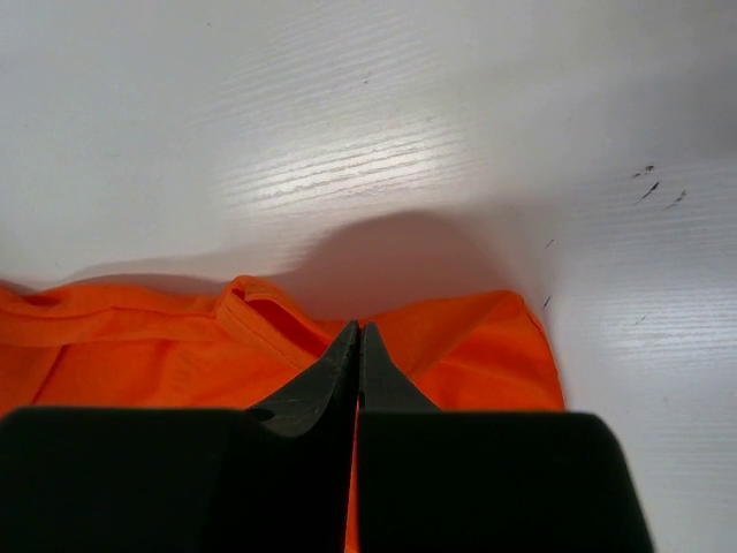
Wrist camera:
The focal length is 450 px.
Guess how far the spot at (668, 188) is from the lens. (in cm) about 23.1cm
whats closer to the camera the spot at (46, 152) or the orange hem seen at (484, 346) the orange hem seen at (484, 346)
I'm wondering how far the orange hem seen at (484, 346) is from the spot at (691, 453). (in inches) about 5.6in
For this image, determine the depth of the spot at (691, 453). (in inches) about 10.8in
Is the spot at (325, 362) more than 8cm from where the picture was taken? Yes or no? yes
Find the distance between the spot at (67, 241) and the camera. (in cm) about 35.7cm
